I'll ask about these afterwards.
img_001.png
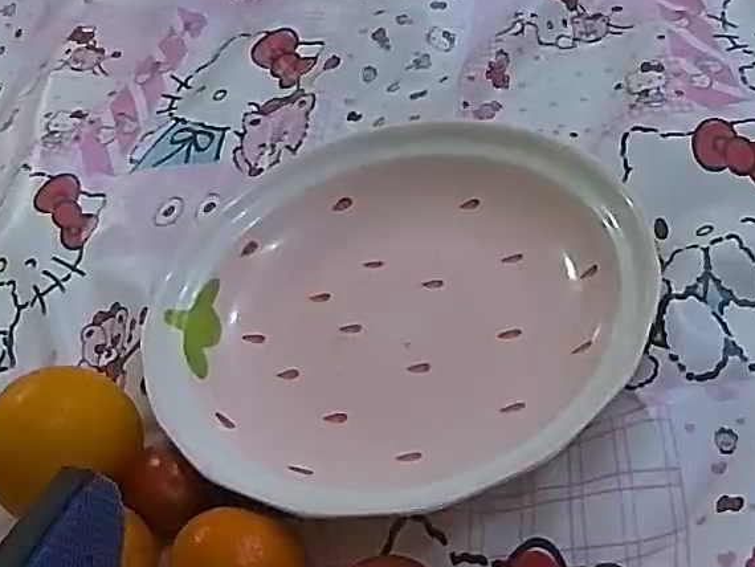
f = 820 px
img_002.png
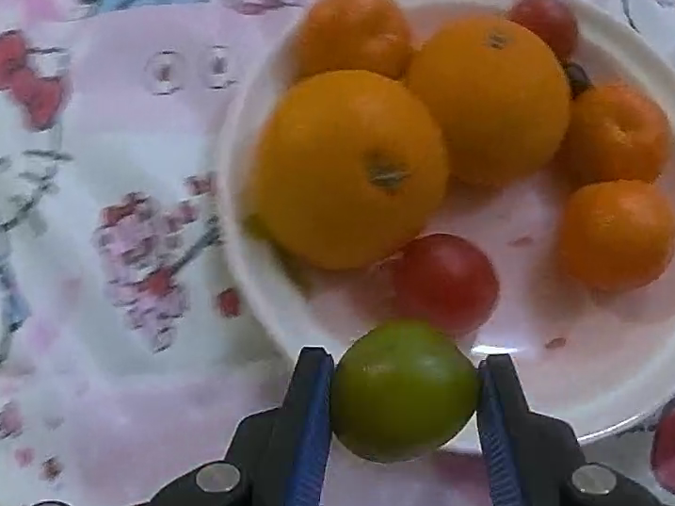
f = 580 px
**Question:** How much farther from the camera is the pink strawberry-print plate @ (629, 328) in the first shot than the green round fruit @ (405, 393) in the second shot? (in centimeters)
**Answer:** 16.4 centimetres

